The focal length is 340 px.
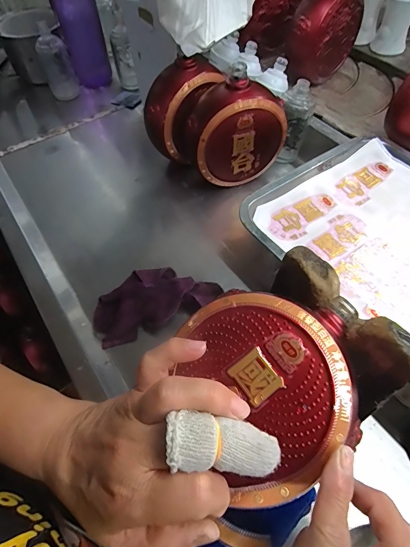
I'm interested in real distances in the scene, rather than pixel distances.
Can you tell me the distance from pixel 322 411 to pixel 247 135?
354mm

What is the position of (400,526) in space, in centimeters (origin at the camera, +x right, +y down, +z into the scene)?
(10.4, 13.4, 17.8)

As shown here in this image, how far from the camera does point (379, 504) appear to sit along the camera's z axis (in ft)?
0.624

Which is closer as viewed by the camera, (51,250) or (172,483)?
(172,483)

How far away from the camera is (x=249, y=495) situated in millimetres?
206

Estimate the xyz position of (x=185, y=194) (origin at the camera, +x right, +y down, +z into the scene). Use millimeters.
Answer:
(-29, -121, 512)

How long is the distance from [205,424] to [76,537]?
24.2 centimetres

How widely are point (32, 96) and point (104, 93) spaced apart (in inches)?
6.07

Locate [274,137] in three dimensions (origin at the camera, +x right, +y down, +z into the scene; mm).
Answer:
(96, -187, 464)

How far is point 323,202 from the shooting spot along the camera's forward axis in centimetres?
41.1

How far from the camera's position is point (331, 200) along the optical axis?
414mm

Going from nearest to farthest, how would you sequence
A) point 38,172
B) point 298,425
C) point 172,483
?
point 172,483
point 298,425
point 38,172

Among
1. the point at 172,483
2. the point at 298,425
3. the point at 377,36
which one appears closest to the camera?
the point at 172,483

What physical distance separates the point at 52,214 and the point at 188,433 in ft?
1.404

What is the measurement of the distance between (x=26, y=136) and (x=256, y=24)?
0.460m

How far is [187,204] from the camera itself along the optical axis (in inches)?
19.70

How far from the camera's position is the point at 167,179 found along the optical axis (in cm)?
54.0

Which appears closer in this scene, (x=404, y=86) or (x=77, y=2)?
(x=404, y=86)

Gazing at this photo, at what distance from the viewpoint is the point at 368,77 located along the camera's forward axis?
2.008ft

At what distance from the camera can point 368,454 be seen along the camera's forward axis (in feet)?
1.018

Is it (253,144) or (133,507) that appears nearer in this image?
(133,507)

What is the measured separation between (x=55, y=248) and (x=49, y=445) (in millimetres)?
297

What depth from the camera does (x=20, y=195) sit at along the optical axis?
20.31 inches
